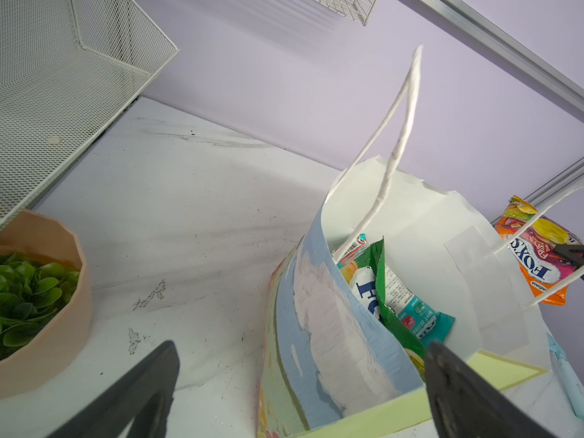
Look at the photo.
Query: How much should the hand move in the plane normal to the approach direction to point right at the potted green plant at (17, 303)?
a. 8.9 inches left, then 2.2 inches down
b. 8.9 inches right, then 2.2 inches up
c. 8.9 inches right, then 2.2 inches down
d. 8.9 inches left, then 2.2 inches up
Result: a
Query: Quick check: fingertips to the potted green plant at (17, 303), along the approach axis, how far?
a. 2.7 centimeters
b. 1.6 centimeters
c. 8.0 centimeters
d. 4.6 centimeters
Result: c
